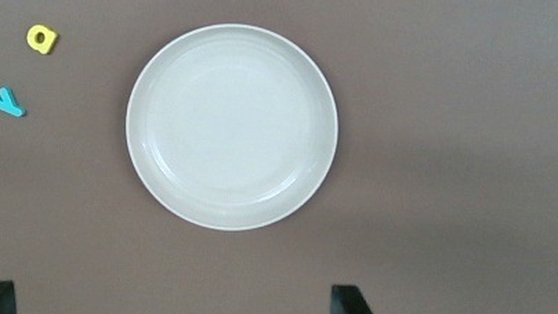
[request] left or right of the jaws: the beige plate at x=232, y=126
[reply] right
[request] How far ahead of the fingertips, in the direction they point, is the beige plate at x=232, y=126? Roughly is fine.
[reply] roughly 0.36 metres
